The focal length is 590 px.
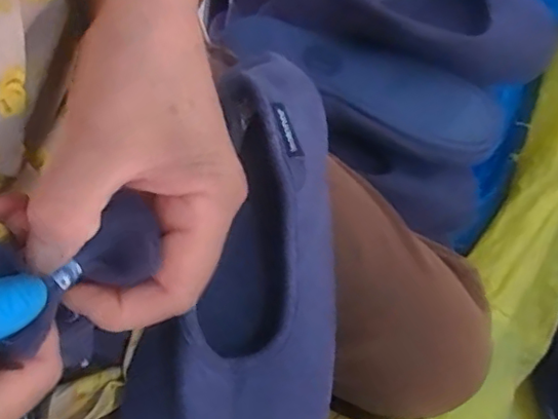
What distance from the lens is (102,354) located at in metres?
0.28

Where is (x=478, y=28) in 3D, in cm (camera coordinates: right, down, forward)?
(16.5, -15.2, 55.3)

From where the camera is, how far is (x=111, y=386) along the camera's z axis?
28.6 cm

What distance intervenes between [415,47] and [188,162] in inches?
15.96

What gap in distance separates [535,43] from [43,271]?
0.52 metres

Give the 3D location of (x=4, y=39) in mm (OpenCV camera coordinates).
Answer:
(-88, -54, 183)

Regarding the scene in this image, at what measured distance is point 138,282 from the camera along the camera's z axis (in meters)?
0.21

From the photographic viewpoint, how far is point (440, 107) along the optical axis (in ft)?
1.87

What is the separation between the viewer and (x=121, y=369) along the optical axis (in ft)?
0.95

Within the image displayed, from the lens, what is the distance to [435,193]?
56.7 cm

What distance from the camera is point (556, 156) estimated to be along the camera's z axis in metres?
0.72

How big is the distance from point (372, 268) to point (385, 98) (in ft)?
0.80

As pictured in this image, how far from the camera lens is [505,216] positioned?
0.71 meters

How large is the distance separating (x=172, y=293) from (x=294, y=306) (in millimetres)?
106

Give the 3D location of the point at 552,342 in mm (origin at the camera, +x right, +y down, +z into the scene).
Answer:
(341, 173, 799)

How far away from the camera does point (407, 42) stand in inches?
22.02
